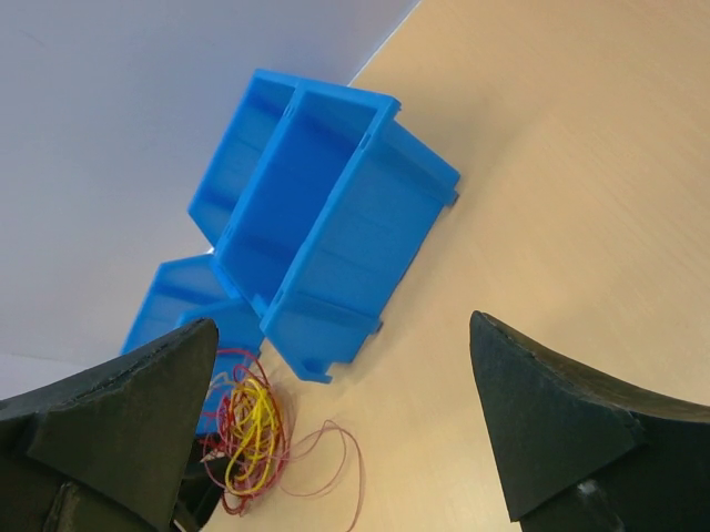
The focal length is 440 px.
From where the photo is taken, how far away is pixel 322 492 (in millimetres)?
401

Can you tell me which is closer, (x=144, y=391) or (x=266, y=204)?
(x=144, y=391)

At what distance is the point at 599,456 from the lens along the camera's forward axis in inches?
2.75

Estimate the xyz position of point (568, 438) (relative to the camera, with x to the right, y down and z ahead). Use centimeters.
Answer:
(3.9, 3.1, 8.0)

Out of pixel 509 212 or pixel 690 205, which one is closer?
pixel 690 205

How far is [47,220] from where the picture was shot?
2.078 feet

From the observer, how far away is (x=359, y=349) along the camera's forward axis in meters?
0.42

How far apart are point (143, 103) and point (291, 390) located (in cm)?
39.3

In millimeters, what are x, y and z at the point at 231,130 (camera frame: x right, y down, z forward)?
(-157, -173, 544)

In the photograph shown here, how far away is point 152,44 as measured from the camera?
48.6 cm

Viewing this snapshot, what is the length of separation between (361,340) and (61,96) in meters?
0.45

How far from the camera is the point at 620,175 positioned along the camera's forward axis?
0.29 meters

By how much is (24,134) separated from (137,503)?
60.1cm

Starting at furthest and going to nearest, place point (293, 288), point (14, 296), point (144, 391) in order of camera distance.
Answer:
point (14, 296), point (293, 288), point (144, 391)

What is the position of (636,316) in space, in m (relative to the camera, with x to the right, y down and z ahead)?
(0.166, 0.028, 0.258)

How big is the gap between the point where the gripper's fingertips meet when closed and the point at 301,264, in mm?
189

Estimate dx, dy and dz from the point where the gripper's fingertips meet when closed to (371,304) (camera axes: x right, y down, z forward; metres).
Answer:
(0.018, 0.013, 0.249)

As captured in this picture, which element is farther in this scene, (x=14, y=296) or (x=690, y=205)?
(x=14, y=296)

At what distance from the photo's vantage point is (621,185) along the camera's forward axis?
0.938ft

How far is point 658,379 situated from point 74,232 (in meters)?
0.74

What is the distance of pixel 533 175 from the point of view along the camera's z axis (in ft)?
1.11

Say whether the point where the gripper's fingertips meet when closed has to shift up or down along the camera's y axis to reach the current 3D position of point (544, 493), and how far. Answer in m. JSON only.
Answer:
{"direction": "down", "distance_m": 0.028}

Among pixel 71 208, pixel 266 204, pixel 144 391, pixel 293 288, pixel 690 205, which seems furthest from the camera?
pixel 71 208

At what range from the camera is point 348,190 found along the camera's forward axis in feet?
1.06

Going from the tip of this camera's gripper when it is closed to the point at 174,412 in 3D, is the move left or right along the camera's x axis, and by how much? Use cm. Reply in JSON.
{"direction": "left", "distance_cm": 4.3}

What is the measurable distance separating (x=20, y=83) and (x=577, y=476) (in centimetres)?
62.9

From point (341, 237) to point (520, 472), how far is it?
10.28 inches
